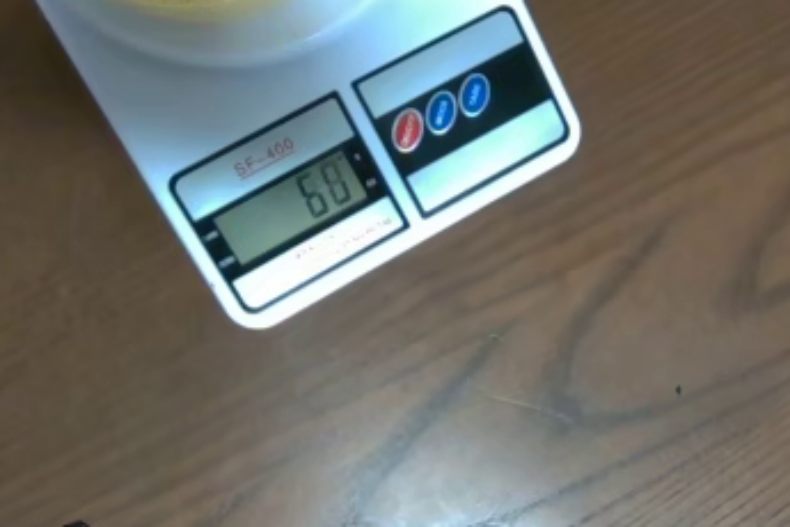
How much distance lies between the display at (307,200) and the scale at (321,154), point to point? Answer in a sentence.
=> My estimate is 0.017 m.
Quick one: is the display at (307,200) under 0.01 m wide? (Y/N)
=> N
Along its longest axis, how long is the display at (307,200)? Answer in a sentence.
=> I make the display at (307,200) about 0.052 m.
